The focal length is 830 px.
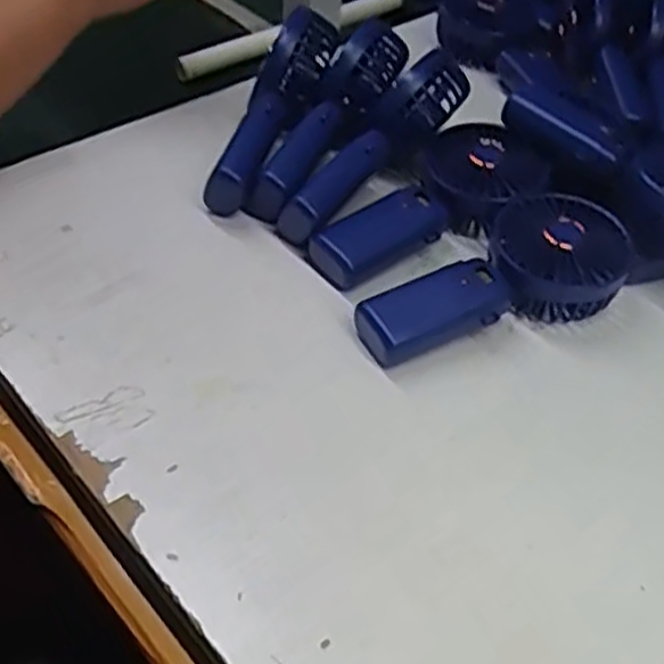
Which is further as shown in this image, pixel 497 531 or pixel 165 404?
pixel 165 404

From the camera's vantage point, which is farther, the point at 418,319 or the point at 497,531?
the point at 418,319

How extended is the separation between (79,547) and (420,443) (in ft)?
0.618

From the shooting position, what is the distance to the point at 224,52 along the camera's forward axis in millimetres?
777

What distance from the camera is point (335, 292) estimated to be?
0.537m

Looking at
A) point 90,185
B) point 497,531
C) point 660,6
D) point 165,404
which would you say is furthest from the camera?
point 660,6

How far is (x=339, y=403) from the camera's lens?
47.2cm

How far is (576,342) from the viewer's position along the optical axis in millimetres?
527

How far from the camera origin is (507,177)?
579 millimetres

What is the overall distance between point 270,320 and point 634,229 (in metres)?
0.242

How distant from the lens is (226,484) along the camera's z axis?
0.425 m

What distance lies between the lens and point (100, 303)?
517mm

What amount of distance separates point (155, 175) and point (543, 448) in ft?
1.145

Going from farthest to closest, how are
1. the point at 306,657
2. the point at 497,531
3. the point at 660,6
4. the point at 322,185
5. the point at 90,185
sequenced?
the point at 660,6
the point at 90,185
the point at 322,185
the point at 497,531
the point at 306,657

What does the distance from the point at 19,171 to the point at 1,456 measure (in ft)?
0.807

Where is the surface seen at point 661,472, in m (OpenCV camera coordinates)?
(0.184, 0.078, 0.458)

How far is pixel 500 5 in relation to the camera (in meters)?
0.779

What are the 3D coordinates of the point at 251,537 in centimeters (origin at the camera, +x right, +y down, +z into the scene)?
(-4.0, 10.1, 40.5)

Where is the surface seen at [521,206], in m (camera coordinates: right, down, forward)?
(0.126, -0.084, 0.553)

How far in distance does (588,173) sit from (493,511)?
262 mm

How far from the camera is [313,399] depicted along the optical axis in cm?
47.2

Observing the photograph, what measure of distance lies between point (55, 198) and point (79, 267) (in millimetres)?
78

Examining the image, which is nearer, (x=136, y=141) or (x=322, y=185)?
(x=322, y=185)
